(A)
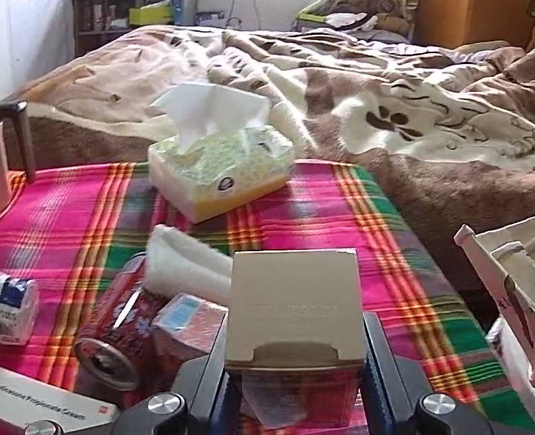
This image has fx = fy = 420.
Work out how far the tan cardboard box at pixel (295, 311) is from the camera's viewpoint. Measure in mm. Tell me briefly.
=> About 93 mm from the camera.
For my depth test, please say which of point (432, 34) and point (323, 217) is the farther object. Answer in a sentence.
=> Point (432, 34) lies farther out.
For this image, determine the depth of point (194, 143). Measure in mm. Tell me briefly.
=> About 407 mm from the camera.
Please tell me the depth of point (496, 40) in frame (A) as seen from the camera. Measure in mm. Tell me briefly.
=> Somewhere near 1784 mm.
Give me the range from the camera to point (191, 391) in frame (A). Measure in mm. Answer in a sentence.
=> Its depth is about 86 mm.
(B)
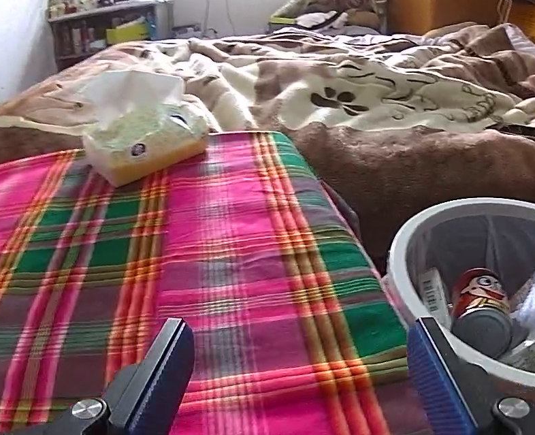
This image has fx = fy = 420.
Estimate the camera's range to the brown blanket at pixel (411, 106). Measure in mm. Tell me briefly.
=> Close to 886 mm.
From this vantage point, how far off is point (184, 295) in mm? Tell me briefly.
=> Somewhere near 298 mm.
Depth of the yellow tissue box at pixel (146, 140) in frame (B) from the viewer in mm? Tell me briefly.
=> Looks like 444 mm.
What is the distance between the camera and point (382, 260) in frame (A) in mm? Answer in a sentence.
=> I'd say 368 mm.
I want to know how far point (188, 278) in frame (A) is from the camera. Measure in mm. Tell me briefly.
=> About 263 mm.
